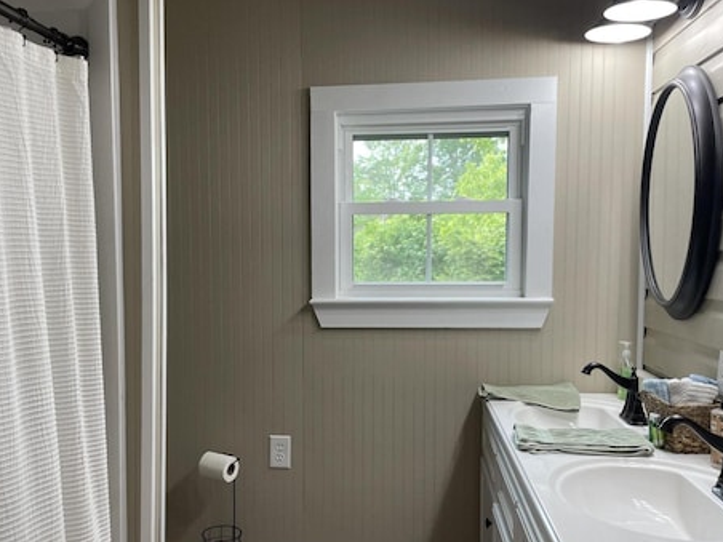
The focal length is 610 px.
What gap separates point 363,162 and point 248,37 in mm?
600

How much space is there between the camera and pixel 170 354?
225 centimetres

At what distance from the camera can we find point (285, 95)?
7.17ft

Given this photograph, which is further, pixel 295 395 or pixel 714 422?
pixel 295 395

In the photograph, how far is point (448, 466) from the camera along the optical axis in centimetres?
219

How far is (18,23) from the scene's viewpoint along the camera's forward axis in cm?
122

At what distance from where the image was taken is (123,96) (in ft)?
4.64

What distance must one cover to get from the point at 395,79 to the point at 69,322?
1430 mm

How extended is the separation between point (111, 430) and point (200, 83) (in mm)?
1334

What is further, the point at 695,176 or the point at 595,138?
the point at 595,138

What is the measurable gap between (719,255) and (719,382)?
32 cm

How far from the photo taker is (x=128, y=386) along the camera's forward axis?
56.1 inches

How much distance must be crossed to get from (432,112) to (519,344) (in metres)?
0.87

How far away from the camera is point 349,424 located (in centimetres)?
221

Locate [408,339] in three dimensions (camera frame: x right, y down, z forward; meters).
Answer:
(0.17, 0.25, 2.20)

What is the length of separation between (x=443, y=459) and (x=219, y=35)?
5.65 ft

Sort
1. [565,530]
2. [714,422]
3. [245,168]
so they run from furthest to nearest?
[245,168] > [714,422] > [565,530]

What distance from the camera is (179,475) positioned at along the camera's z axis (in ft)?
7.41

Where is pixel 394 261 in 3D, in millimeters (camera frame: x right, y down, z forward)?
(118, -34, 2269)

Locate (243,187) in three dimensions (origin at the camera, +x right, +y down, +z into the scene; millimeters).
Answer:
(-429, -301, 2205)

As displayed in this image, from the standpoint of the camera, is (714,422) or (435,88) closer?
(714,422)

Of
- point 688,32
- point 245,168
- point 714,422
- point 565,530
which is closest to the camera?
point 565,530

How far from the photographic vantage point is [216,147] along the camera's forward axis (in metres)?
2.21
